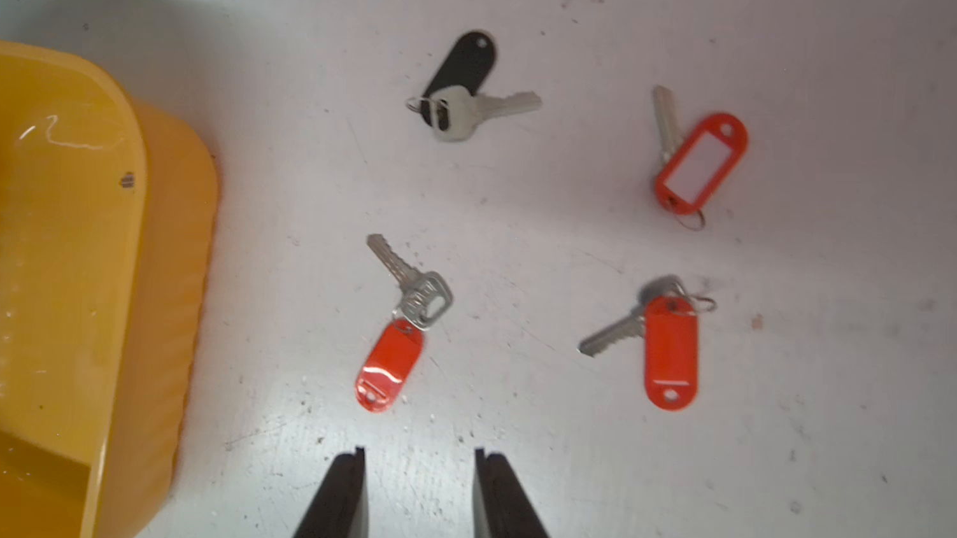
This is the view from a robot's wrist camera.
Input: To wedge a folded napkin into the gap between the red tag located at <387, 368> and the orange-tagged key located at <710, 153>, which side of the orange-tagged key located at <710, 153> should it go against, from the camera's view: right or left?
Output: left
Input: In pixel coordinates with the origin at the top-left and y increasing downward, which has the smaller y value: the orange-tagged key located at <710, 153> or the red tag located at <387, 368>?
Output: the orange-tagged key
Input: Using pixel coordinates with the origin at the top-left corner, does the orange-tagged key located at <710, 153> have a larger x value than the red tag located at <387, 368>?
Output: yes
